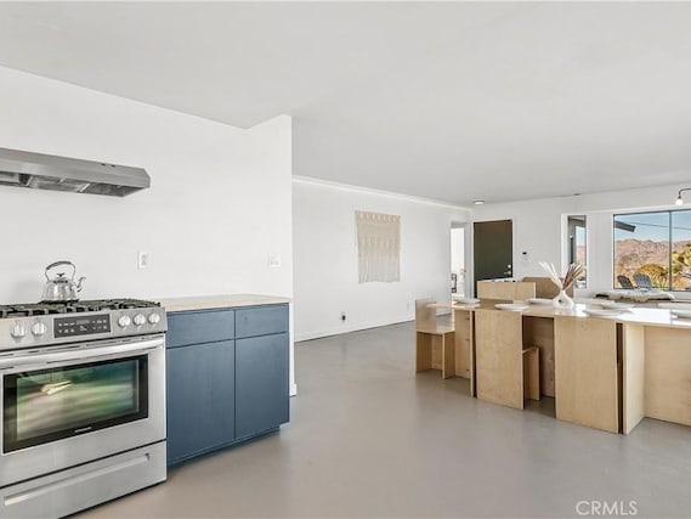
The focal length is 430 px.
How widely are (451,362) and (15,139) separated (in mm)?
4025

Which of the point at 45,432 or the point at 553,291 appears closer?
the point at 45,432

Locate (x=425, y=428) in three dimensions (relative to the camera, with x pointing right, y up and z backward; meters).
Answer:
(0.57, -1.20, -3.05)

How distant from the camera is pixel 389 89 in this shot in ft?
10.0

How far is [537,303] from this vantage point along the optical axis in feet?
13.2

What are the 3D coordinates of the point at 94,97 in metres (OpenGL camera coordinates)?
(-1.62, 1.04, -2.73)

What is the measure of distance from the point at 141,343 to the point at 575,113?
3682 millimetres

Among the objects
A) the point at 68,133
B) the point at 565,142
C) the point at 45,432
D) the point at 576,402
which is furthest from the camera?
the point at 565,142

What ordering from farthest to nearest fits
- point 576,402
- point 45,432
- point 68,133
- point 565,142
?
point 565,142 > point 576,402 > point 68,133 > point 45,432

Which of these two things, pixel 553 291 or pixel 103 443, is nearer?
pixel 103 443

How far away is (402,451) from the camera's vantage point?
106 inches

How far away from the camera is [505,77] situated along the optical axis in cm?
287

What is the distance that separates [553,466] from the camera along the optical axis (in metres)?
2.49

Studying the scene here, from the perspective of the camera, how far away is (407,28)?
6.71ft

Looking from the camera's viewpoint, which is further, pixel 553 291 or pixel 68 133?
pixel 553 291

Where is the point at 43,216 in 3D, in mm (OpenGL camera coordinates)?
(-1806, 254, -2526)

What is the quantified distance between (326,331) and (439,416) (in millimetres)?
3557

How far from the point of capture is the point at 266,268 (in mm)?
3669

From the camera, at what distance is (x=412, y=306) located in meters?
8.48

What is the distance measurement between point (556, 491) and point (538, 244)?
7298mm

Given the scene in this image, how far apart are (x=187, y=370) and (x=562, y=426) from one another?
8.59ft

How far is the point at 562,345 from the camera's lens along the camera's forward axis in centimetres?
322

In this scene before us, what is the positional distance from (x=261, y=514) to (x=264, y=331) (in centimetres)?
113
